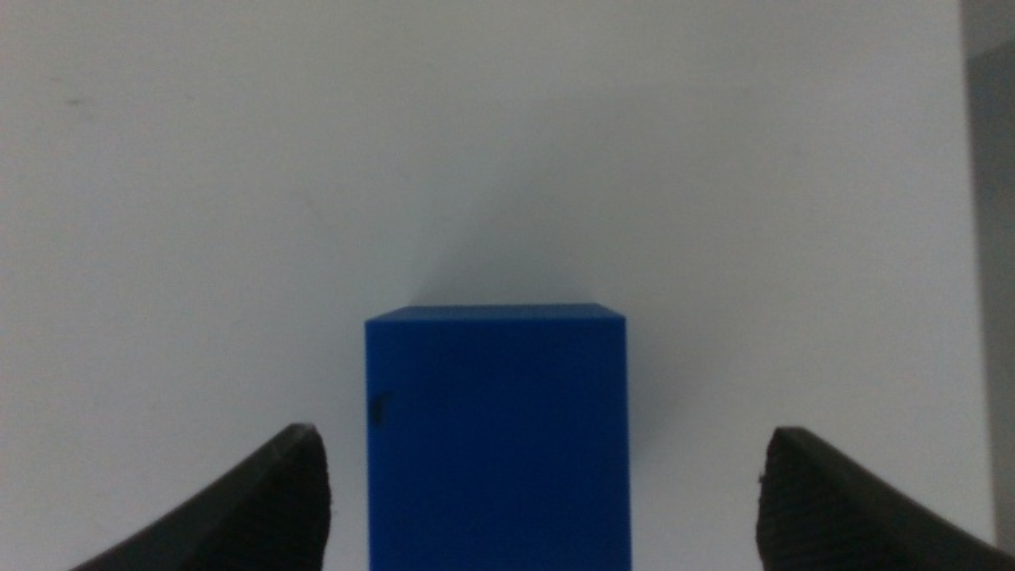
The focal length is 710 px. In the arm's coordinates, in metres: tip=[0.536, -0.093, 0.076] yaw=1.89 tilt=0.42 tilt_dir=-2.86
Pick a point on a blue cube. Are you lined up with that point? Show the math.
Blue cube: pixel (498, 378)
Where the gripper would land: (536, 467)
Offset right in the image ~ -0.007 m
Offset up in the image ~ 0.016 m
Image right, in the arm's axes = (cos(yaw), sin(yaw)) = (cos(1.89), sin(1.89)) = (-0.314, 0.949)
Image up, in the arm's axes = (-sin(yaw), cos(yaw)) = (-0.949, -0.314)
Move = offset right * image right + offset up * image up = -0.007 * (-0.314, 0.949) + 0.016 * (-0.949, -0.314) = (-0.013, -0.012) m
Goal = tip + move = (0.536, -0.093) + (-0.013, -0.012) = (0.523, -0.105) m
Distance to move = sqrt((-0.013)**2 + (-0.012)**2) = 0.018 m
Lined up (within 0.02 m)? 0.018 < 0.02, so yes
